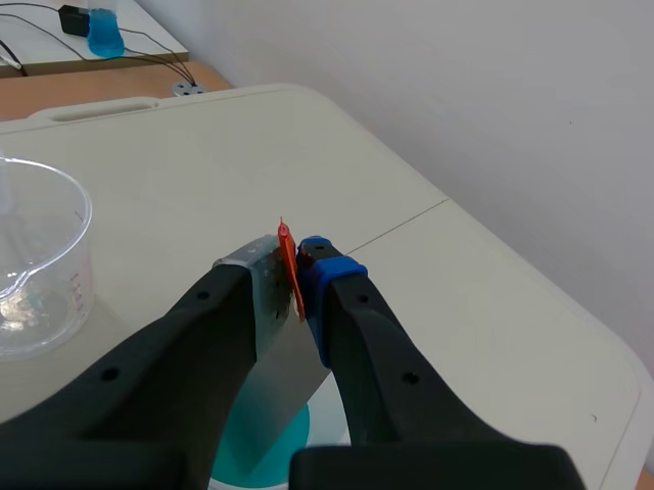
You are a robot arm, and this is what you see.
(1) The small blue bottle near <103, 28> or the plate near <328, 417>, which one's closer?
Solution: the plate
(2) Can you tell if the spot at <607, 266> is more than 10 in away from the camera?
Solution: yes
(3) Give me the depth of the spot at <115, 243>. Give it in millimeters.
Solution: 304 mm
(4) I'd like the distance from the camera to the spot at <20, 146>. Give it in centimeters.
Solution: 33 cm
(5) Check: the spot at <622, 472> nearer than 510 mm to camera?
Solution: yes
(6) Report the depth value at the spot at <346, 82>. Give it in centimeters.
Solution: 67 cm
